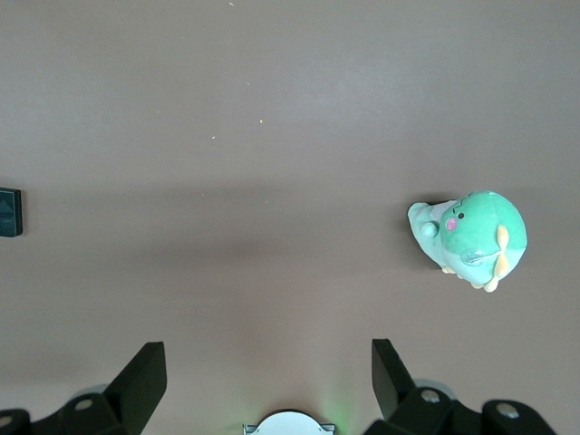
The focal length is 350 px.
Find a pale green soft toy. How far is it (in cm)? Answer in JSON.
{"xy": [472, 235], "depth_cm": 43.8}
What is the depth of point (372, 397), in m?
0.691
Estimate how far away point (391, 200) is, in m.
0.596
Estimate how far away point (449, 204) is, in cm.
51.7
